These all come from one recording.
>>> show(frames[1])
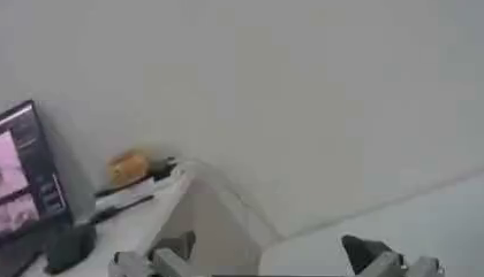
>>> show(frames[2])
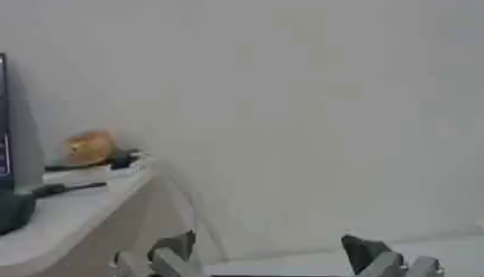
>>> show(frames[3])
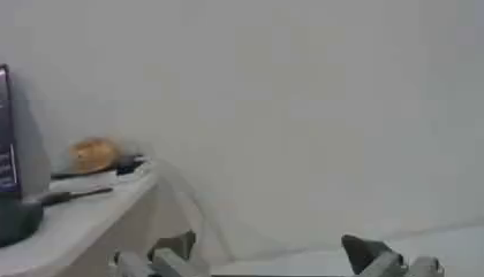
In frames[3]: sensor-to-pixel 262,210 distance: 27.3 in.
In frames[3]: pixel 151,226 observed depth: 28.7 in.
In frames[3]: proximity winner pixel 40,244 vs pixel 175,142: Pixel 40,244.
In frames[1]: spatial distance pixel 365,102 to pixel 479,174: 9.1 in.
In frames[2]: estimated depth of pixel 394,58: 24.3 in.
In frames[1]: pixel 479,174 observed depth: 24.9 in.
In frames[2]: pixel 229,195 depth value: 27.3 in.
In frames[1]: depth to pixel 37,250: 24.3 in.
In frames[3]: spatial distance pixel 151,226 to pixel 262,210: 8.5 in.
